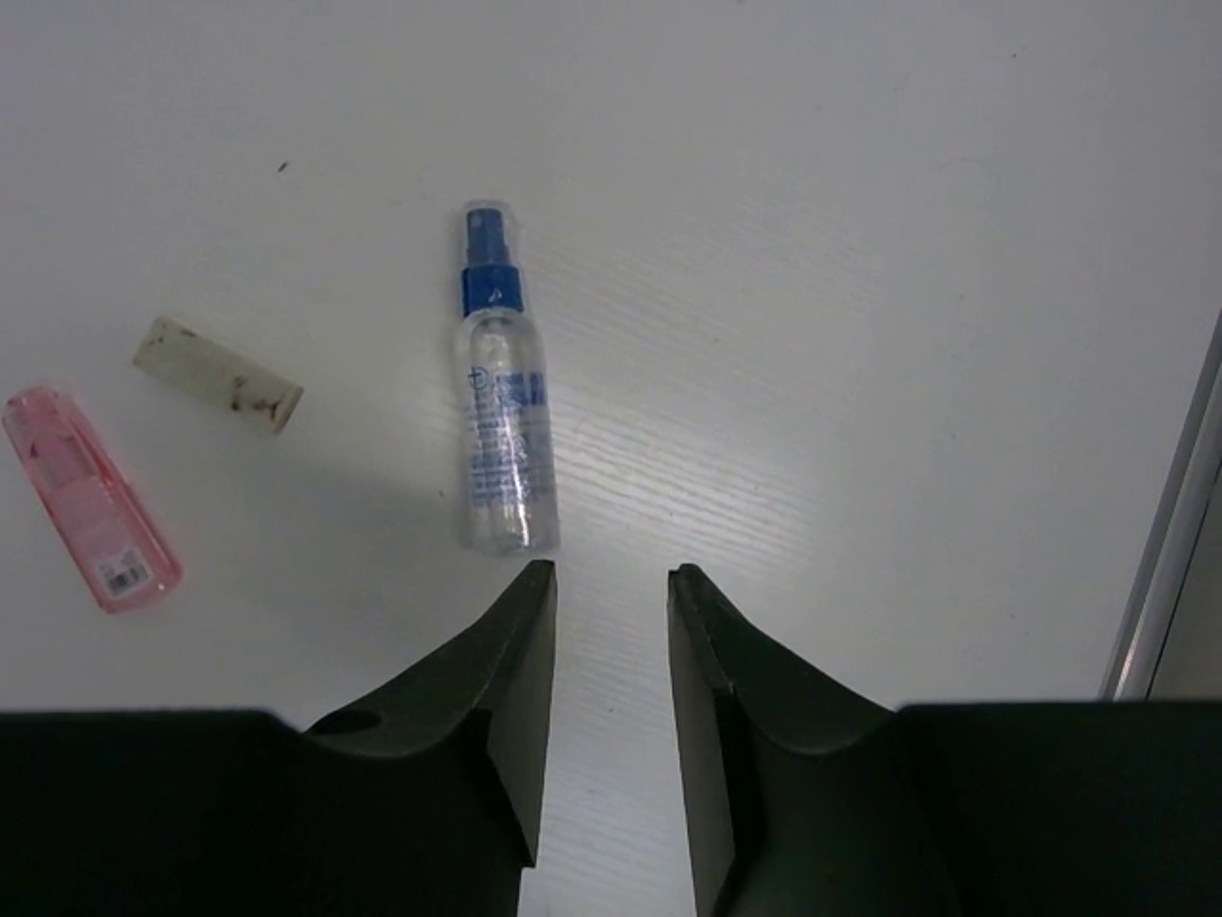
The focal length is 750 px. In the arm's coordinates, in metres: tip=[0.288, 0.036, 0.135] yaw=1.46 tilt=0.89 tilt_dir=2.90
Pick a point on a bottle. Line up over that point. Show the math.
Bottle: pixel (510, 476)
Spot straight below the gripper: (557, 533)
Offset right in the image: about -0.016 m
Offset up in the image: about 0.021 m
Image right, in the arm's axes = (cos(yaw), sin(yaw)) = (cos(1.46), sin(1.46)) = (0.111, 0.994)
Image up, in the arm's axes = (-sin(yaw), cos(yaw)) = (-0.994, 0.111)
Move = offset right * image right + offset up * image up = -0.016 * (0.111, 0.994) + 0.021 * (-0.994, 0.111) = (-0.023, -0.014) m
New position = tip + move = (0.288, 0.036) + (-0.023, -0.014) = (0.265, 0.022) m
Length of the move = sqrt((-0.023)^2 + (-0.014)^2) = 0.027 m
Already lined up (within 0.02 m)? 0.027 >= 0.02, so no
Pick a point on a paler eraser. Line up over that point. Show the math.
Paler eraser: pixel (176, 354)
Spot straight below the gripper: (557, 533)
Offset right in the image: about -0.136 m
Offset up in the image: about 0.066 m
Image right, in the arm's axes = (cos(yaw), sin(yaw)) = (cos(1.46), sin(1.46)) = (0.111, 0.994)
Image up, in the arm's axes = (-sin(yaw), cos(yaw)) = (-0.994, 0.111)
Move = offset right * image right + offset up * image up = -0.136 * (0.111, 0.994) + 0.066 * (-0.994, 0.111) = (-0.081, -0.128) m
New position = tip + move = (0.288, 0.036) + (-0.081, -0.128) = (0.207, -0.092) m
Length of the move = sqrt((-0.081)^2 + (-0.128)^2) = 0.151 m
Already lined up (within 0.02 m)? 0.151 >= 0.02, so no
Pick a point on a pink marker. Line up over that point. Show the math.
Pink marker: pixel (128, 568)
Spot straight below the gripper: (557, 533)
Offset right in the image: about -0.150 m
Offset up in the image: about -0.011 m
Image right, in the arm's axes = (cos(yaw), sin(yaw)) = (cos(1.46), sin(1.46)) = (0.111, 0.994)
Image up, in the arm's axes = (-sin(yaw), cos(yaw)) = (-0.994, 0.111)
Move = offset right * image right + offset up * image up = -0.150 * (0.111, 0.994) + (-0.011) * (-0.994, 0.111) = (-0.006, -0.150) m
New position = tip + move = (0.288, 0.036) + (-0.006, -0.150) = (0.282, -0.114) m
Length of the move = sqrt((-0.006)^2 + (-0.150)^2) = 0.150 m
Already lined up (within 0.02 m)? 0.150 >= 0.02, so no
